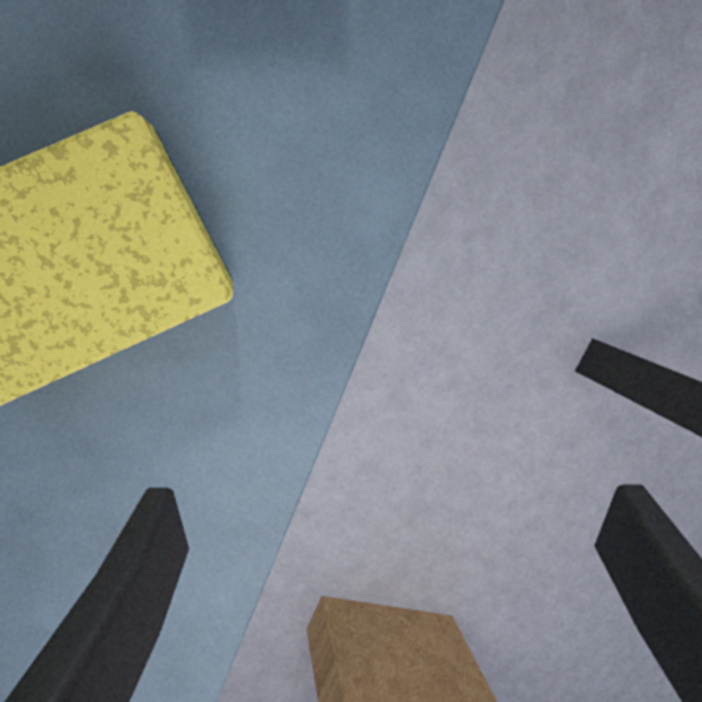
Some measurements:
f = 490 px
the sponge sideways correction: 12.2 cm left.
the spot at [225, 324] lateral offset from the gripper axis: 7.1 cm left.
